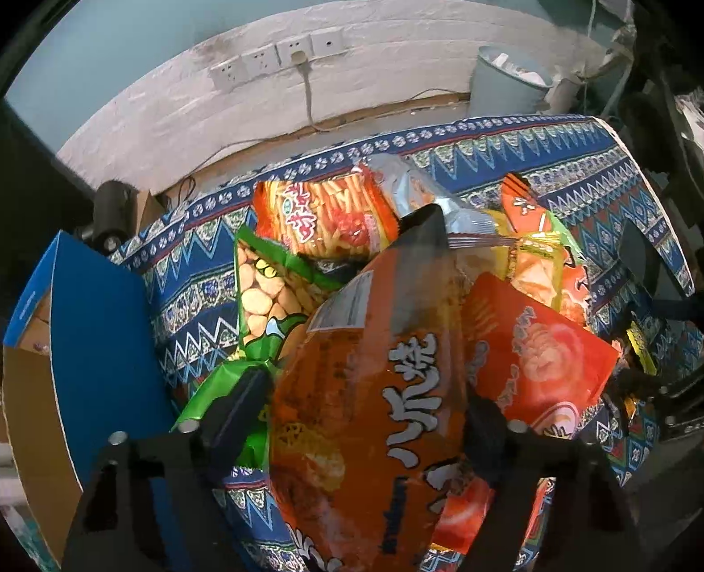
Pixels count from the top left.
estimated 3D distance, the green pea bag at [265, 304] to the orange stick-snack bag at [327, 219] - 7 centimetres.
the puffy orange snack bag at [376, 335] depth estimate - 8 centimetres.
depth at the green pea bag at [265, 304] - 13 centimetres.
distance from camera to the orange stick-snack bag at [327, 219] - 17 centimetres.
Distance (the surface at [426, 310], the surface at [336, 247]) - 10 centimetres.
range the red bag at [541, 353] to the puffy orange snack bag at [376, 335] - 8 centimetres.
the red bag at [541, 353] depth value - 10 centimetres.
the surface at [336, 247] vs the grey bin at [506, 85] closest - The surface at [336, 247].
